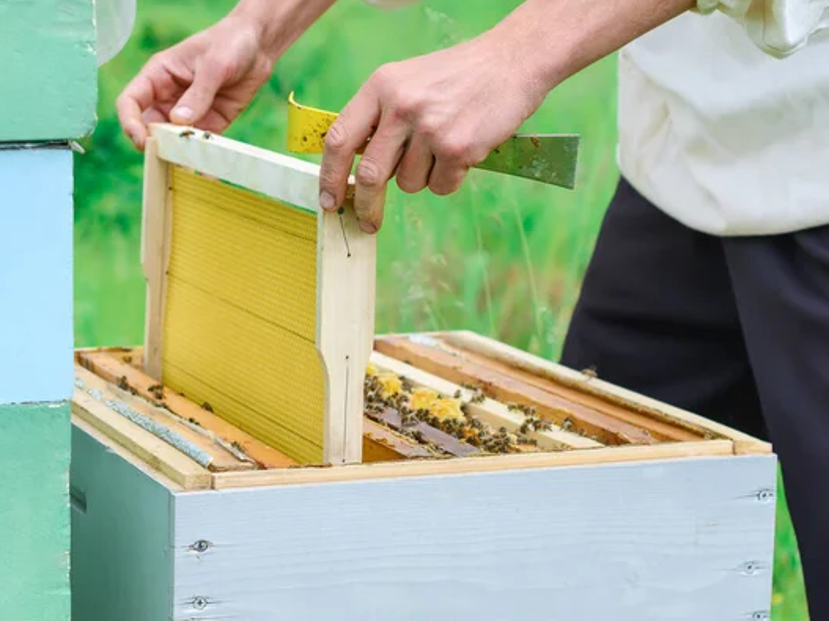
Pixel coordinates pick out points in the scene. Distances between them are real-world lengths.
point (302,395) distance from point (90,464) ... 0.2 m.
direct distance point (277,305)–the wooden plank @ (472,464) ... 0.2 m.
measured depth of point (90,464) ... 1.8 m.
